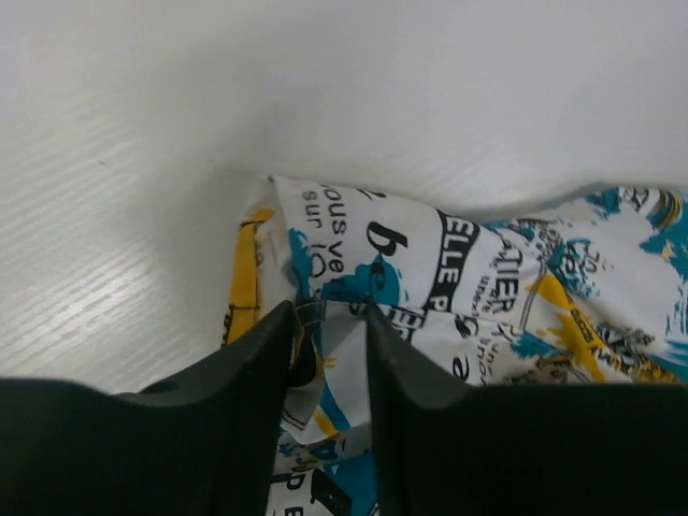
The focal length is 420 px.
<question>From the camera, how far is the surface at (x=46, y=198) in mm?</question>
<answer>148 millimetres</answer>
<question>Which is nearest the camera out of the surface at (x=284, y=122) and the surface at (x=212, y=481)?</question>
<answer>The surface at (x=212, y=481)</answer>
<question>Where along the depth axis is the surface at (x=17, y=240), counting from the camera in mm?</question>
<answer>147 millimetres</answer>
<question>The surface at (x=648, y=283) is how far from the camera in mm?</question>
<answer>200 millimetres</answer>
<question>Could you estimate how far the surface at (x=218, y=325) is from the camera in mm?</question>
<answer>173 millimetres</answer>
<question>So how far away from us is the surface at (x=314, y=170) in this picture in mm?</question>
<answer>175 millimetres</answer>
<question>Between the surface at (x=648, y=283) and the surface at (x=46, y=198), how far is it in mm?</question>
<answer>259 millimetres</answer>
